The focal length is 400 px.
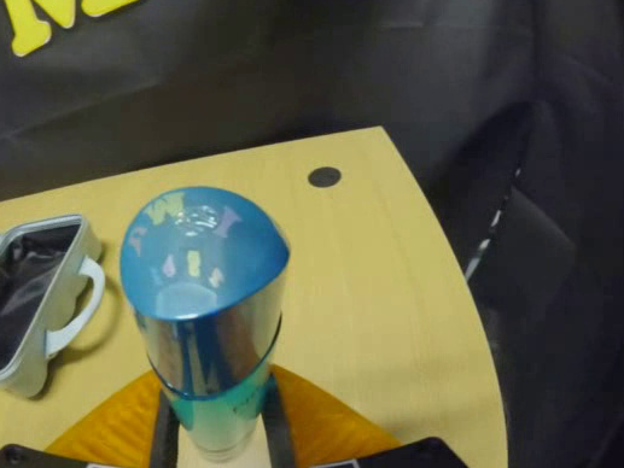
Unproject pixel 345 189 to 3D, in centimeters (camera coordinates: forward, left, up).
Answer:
(57.4, -5.2, 7.3)

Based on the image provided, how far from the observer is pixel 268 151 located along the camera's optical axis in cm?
69.8

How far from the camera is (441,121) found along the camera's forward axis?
682 mm

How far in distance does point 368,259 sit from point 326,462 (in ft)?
1.244

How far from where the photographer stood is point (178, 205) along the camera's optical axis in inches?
3.12

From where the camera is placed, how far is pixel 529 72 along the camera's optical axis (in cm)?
61.5

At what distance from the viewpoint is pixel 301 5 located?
1.664ft

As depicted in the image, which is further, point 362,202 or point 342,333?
point 362,202

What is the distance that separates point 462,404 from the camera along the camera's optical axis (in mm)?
299

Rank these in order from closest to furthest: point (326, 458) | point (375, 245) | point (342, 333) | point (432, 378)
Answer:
point (326, 458), point (432, 378), point (342, 333), point (375, 245)

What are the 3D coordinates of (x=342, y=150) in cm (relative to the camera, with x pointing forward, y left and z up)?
(65.9, -5.7, 16.4)

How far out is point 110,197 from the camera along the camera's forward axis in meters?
0.671

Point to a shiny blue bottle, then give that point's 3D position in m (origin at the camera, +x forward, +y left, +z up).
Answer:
(205,304), at (0.069, 0.019, -0.015)

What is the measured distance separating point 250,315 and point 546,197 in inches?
34.16

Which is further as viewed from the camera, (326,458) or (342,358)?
(342,358)

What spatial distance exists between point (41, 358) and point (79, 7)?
640mm

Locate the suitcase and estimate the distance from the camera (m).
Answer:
[39,355], 0.320 m

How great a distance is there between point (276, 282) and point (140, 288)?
1.11 inches

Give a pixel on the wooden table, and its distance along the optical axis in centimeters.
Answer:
(397, 322), 38.7 centimeters

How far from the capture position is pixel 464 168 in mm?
768
